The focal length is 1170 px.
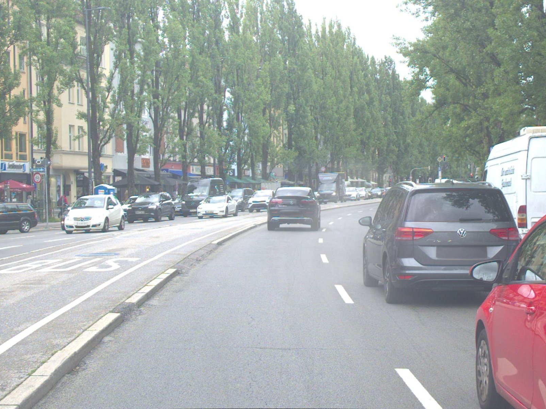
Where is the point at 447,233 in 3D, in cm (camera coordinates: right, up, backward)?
(218, -36, -1467)

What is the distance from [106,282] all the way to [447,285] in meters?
5.64

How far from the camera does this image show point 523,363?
22.0ft

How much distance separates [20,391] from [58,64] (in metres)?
66.5

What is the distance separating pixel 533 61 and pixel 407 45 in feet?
87.0

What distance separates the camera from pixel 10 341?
10710 millimetres

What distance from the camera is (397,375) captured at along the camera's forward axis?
9547mm

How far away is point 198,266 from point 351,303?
278 inches

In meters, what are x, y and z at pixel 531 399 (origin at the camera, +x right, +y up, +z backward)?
(1.45, -1.09, -6.57)

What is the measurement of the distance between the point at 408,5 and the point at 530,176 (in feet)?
153

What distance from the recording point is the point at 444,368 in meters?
10.0

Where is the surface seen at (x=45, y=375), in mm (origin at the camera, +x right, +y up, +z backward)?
(-1695, -1265, -8706)

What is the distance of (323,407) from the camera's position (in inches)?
321

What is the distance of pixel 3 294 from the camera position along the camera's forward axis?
1572 cm

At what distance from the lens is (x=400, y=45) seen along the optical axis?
62130 mm

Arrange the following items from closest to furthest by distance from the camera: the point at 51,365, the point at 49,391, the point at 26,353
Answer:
the point at 49,391, the point at 51,365, the point at 26,353

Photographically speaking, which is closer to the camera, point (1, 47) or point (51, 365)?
point (51, 365)

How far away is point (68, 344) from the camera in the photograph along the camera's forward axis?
415 inches

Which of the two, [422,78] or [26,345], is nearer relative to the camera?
[26,345]

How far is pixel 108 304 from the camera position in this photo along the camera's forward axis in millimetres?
14320

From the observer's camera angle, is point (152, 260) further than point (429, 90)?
No

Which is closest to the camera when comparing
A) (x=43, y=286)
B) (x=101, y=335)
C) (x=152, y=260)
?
(x=101, y=335)

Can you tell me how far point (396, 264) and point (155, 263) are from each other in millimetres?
7322
